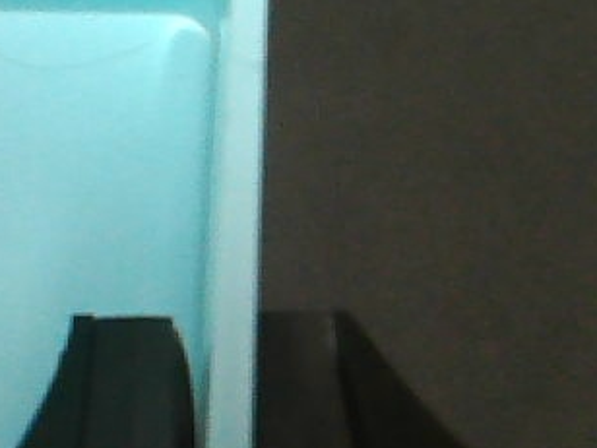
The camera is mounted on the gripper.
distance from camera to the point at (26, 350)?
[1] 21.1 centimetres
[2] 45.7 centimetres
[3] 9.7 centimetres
1
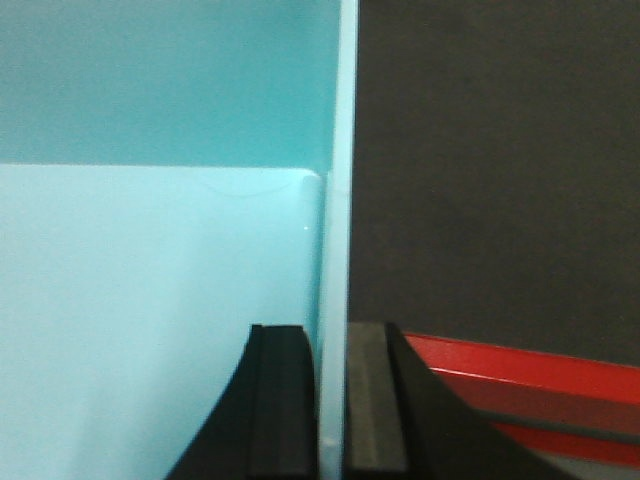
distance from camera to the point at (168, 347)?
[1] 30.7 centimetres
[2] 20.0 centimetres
2
